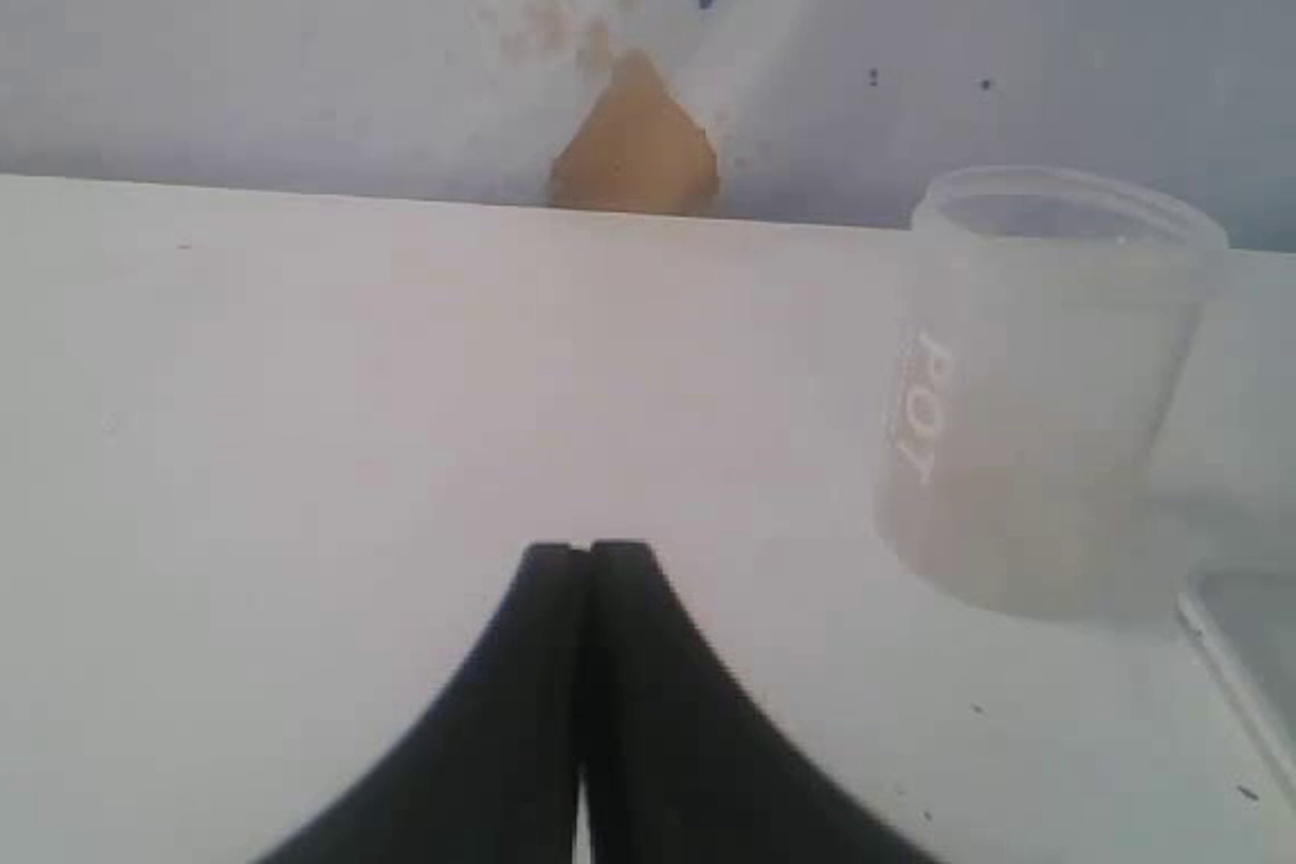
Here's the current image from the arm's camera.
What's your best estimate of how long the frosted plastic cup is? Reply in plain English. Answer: 6.3 inches.
